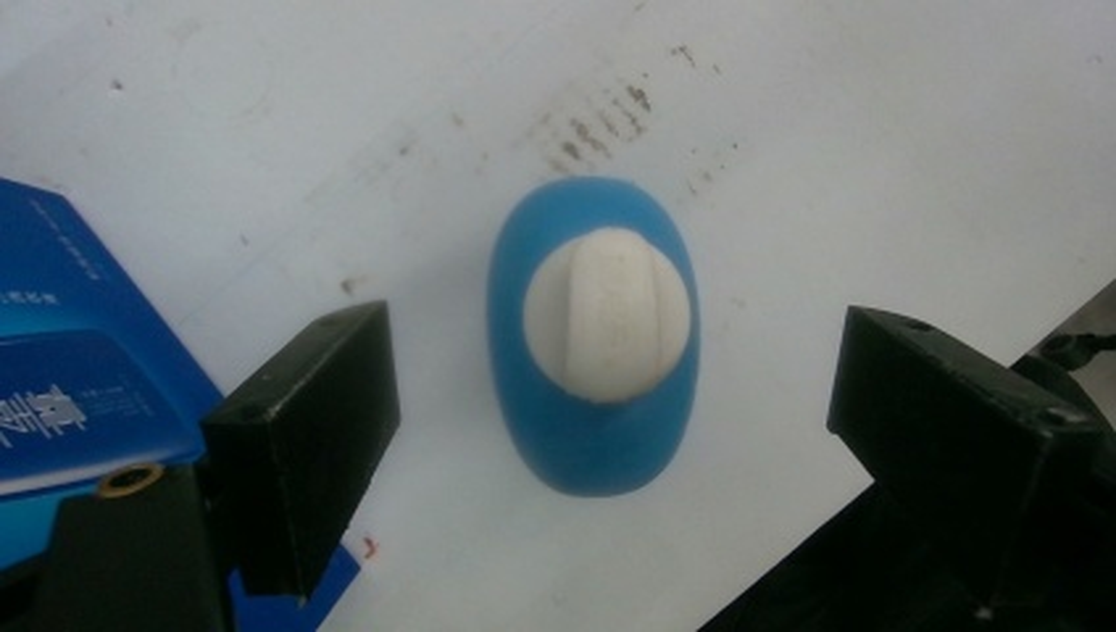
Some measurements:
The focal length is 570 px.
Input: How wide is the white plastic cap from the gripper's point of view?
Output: 3.2 centimeters.
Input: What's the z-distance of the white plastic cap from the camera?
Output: 10.2 centimeters.
